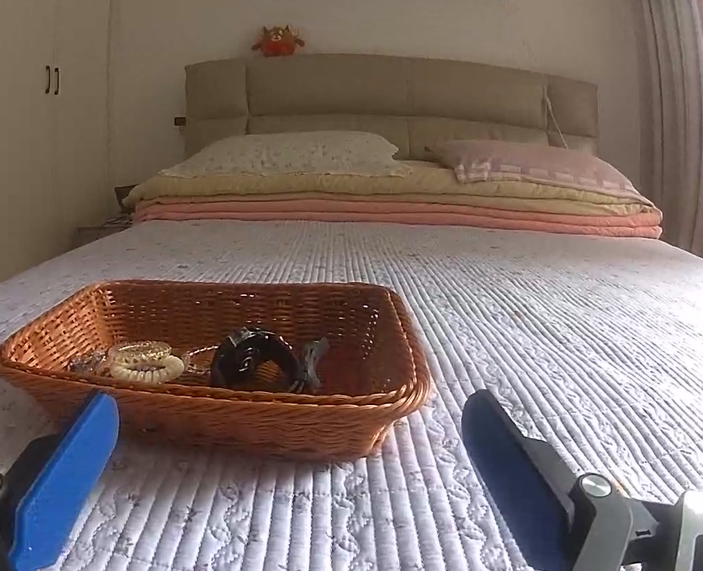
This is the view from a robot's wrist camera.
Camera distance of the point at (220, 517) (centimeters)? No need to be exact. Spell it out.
nineteen centimetres

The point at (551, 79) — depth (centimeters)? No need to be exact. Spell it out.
one hundred sixty-three centimetres

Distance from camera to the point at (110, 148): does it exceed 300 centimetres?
no

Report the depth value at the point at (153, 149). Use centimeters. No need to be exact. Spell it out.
one hundred eighty-five centimetres

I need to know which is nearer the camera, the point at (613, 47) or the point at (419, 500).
the point at (419, 500)

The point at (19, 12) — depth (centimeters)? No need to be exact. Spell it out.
one hundred centimetres

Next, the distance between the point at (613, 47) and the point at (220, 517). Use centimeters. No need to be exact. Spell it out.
two hundred forty-eight centimetres

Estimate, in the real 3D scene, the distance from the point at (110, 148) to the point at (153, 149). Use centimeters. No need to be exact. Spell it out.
twenty-six centimetres

